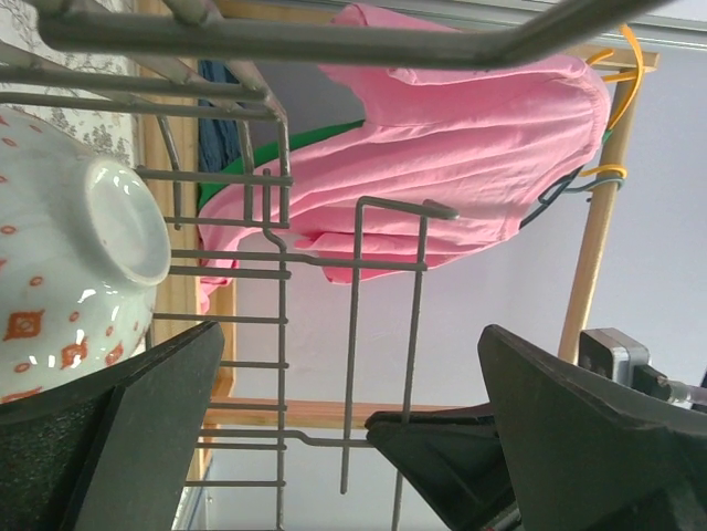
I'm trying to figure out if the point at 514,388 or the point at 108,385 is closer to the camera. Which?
the point at 108,385
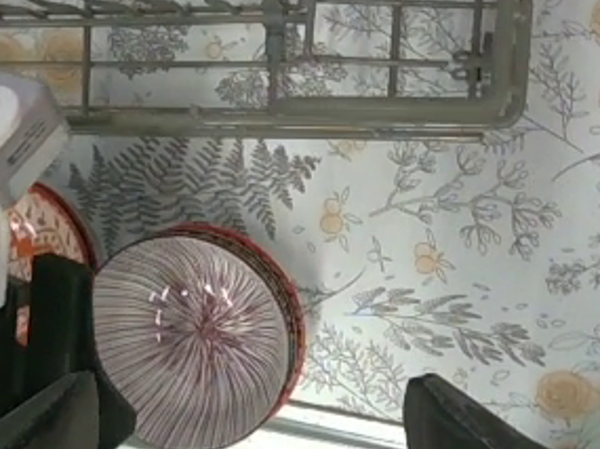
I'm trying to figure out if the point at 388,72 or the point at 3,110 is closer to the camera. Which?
the point at 3,110
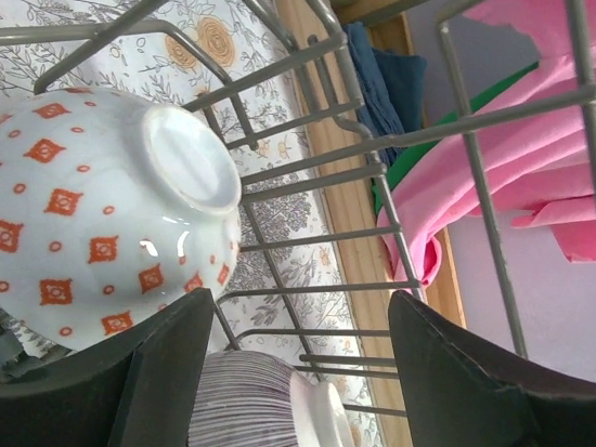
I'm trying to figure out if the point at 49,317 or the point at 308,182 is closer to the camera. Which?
the point at 49,317
